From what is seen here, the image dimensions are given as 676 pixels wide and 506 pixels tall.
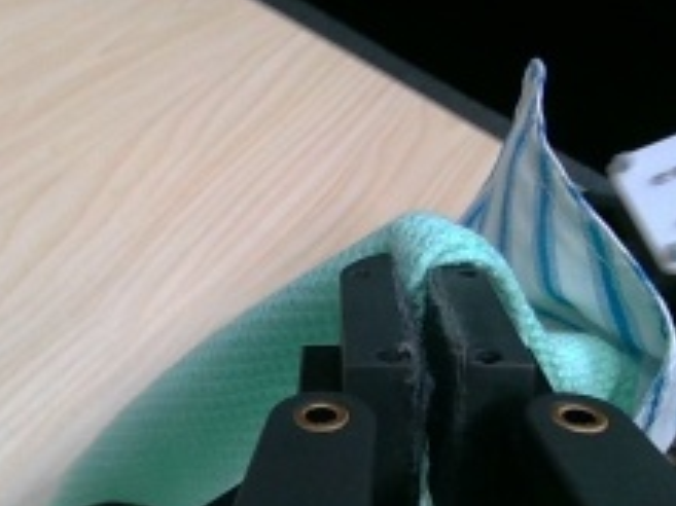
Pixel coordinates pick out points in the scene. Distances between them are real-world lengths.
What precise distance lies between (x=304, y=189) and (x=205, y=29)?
0.488ft

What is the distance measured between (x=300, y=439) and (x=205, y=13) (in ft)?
1.420

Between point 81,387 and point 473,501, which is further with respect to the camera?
point 81,387

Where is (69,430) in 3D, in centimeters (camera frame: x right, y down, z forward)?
(-9.9, 6.6, 24.7)

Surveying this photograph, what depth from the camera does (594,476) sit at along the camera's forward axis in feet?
0.201

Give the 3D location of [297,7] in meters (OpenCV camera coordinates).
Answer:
(-0.097, -0.598, 1.648)

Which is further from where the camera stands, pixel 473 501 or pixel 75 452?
pixel 75 452

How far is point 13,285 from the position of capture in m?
0.280

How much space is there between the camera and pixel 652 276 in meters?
0.266

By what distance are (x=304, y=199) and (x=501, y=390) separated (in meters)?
0.294

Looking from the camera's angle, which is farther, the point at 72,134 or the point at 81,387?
the point at 72,134

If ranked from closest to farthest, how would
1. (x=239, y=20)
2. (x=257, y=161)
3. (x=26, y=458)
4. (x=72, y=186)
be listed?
(x=26, y=458) → (x=72, y=186) → (x=257, y=161) → (x=239, y=20)

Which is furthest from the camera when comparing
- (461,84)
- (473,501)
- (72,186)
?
(461,84)

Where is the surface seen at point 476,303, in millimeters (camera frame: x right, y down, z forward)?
(19, 7, 92)

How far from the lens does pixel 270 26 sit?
46.6cm

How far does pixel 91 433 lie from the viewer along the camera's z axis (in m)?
0.248

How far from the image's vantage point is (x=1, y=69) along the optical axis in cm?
36.3

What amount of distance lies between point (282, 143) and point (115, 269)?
0.434 feet

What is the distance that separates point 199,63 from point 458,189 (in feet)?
0.580

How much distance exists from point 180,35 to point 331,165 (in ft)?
0.444

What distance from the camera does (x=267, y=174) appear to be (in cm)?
37.0

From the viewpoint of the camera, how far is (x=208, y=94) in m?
0.399

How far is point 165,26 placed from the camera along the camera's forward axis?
1.411ft
